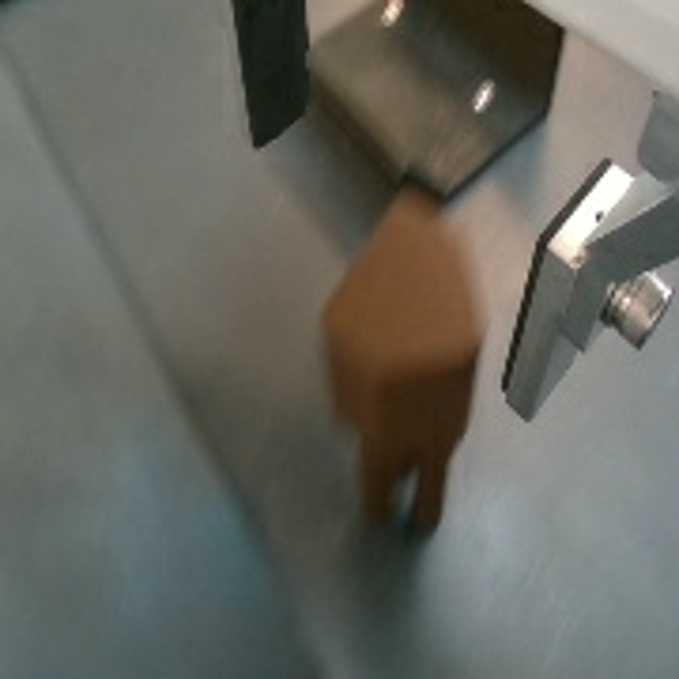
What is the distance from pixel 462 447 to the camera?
0.789 ft

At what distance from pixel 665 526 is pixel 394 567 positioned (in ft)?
0.34

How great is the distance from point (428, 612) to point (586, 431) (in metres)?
0.09

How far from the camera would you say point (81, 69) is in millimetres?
366

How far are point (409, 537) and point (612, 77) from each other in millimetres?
235

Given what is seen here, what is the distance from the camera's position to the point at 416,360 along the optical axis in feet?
0.46

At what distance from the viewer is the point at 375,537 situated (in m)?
0.23

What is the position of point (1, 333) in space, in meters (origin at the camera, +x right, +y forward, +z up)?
(-0.123, 0.218, 0.002)

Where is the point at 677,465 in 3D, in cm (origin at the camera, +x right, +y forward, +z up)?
(13.5, 22.8, -3.8)

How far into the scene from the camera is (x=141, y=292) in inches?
11.38

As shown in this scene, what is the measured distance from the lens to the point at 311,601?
0.22 m

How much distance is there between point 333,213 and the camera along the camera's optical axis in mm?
300

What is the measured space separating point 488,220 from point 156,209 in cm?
17.1

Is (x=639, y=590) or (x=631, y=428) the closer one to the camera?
(x=639, y=590)

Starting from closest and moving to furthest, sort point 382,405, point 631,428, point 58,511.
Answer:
point 382,405
point 58,511
point 631,428

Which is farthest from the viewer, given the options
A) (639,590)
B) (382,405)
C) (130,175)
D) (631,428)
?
(130,175)

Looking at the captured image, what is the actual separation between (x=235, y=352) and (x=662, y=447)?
0.18 meters

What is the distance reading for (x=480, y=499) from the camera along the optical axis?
23.0 centimetres

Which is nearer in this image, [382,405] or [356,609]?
[382,405]

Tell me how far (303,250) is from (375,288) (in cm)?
14.4

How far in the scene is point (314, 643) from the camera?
0.702 ft

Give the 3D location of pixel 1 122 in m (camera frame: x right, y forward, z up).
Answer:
(-0.177, 0.313, 0.085)

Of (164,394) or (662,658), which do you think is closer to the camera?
(662,658)
